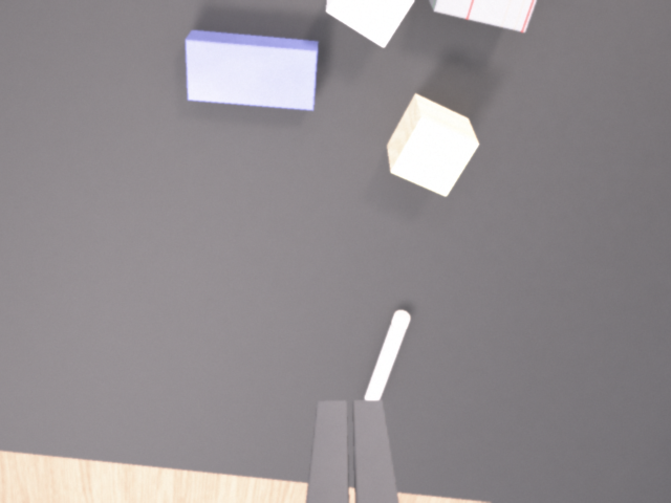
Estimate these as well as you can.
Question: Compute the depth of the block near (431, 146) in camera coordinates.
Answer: 39.4 cm

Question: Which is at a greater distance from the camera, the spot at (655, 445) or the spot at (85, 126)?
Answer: the spot at (655, 445)

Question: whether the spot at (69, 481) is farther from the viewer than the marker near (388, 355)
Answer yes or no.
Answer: yes

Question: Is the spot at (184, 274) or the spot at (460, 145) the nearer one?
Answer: the spot at (460, 145)

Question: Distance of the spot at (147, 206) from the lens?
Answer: 46.2 cm

